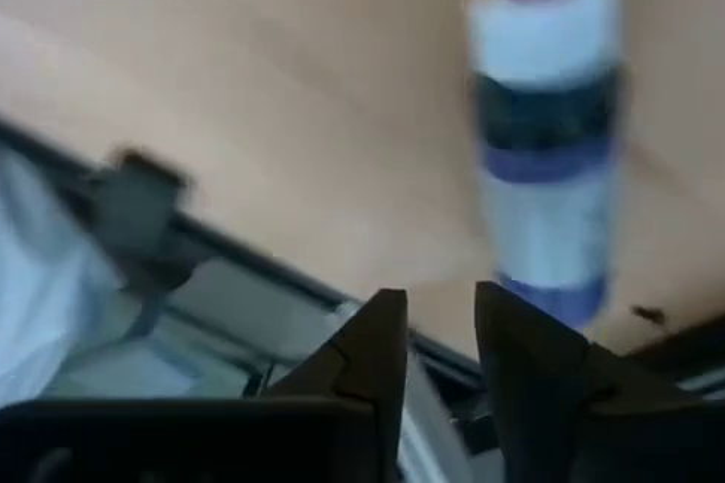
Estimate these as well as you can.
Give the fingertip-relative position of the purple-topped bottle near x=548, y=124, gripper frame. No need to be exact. Right by 2 centimeters, up by 4 centimeters, forward by 0 centimeters.
